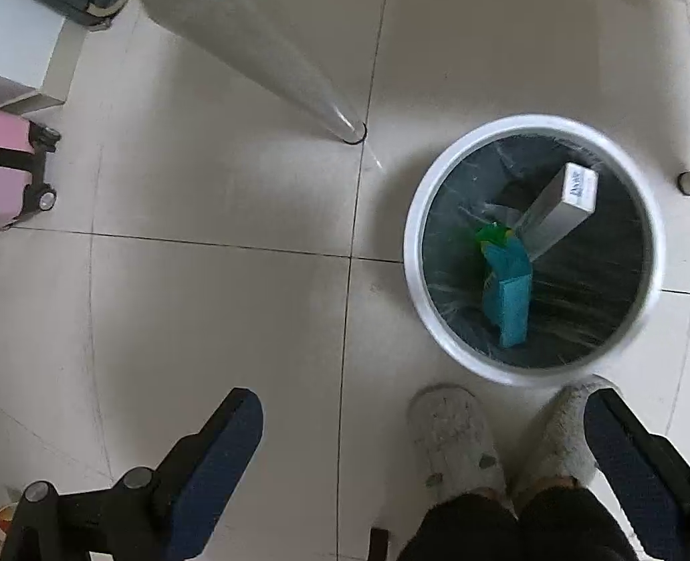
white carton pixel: x=558, y=207
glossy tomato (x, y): Not in frame
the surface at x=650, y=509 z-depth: 6.4 cm
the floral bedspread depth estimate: No floral bedspread in view
